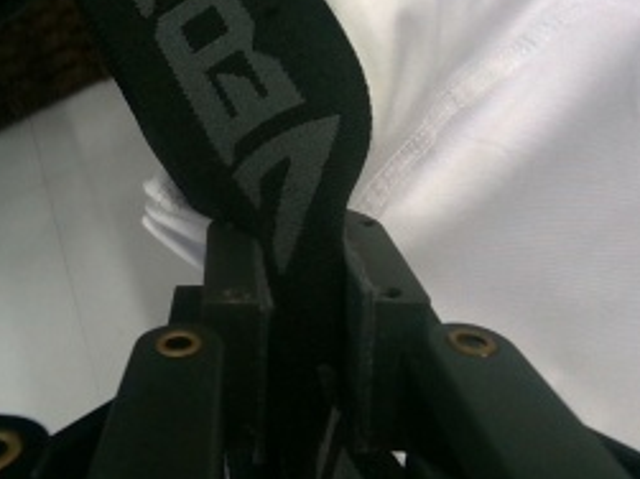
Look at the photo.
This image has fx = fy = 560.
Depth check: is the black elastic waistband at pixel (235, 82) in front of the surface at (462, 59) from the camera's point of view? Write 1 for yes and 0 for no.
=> 1
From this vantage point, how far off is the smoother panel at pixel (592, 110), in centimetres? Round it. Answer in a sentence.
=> From the viewpoint of this photo, the smoother panel at pixel (592, 110) is 25 cm away.
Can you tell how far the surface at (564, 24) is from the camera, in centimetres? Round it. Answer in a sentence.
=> The surface at (564, 24) has a depth from the camera of 27 cm.
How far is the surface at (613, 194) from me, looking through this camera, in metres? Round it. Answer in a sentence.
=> The surface at (613, 194) sits 0.23 m from the camera.
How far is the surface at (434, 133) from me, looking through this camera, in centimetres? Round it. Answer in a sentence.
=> The estimated depth of the surface at (434, 133) from the camera is 25 cm.
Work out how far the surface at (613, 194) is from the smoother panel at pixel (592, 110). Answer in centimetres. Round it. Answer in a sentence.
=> The Euclidean distance from the surface at (613, 194) to the smoother panel at pixel (592, 110) measures 4 cm.
